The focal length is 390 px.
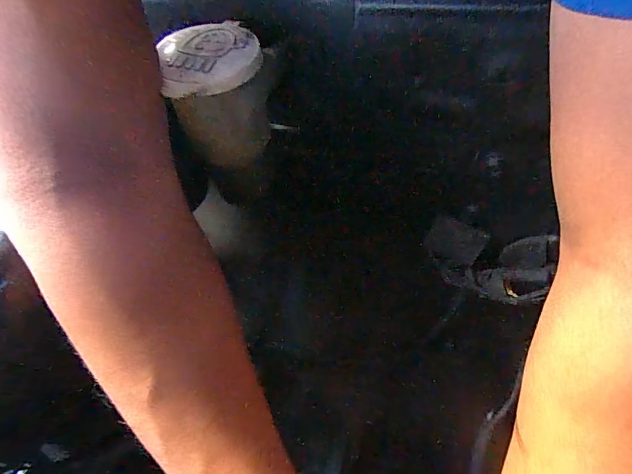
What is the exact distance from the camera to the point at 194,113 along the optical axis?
0.761 feet

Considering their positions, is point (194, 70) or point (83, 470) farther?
point (83, 470)

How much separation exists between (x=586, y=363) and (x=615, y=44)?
0.403 feet

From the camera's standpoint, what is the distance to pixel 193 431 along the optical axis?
0.628 feet

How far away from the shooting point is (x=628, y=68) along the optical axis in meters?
0.13

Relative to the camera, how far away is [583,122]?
14.7 centimetres

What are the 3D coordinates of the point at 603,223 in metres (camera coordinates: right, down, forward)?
(0.112, -0.005, 0.151)

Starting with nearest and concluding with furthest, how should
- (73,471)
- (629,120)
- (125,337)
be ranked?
(629,120), (125,337), (73,471)

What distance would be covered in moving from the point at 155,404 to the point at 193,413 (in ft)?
0.06

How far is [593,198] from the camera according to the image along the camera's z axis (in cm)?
15.2

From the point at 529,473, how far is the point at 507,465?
29 millimetres

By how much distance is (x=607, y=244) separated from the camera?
151 millimetres

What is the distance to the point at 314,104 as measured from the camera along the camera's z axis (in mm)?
292

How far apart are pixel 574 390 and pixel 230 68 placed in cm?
22.2

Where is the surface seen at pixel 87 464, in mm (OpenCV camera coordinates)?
(-176, 175, 297)

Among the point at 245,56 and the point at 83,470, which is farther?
the point at 83,470

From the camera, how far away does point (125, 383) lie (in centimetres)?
18.2

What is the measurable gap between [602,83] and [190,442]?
23.4 cm

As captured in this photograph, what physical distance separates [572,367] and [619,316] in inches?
1.34

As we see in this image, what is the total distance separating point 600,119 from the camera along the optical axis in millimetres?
140

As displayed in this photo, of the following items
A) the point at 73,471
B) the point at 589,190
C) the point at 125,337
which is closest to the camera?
the point at 589,190

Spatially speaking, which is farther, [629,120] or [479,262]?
[479,262]

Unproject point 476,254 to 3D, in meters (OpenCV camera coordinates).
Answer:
(0.128, 0.014, 0.309)
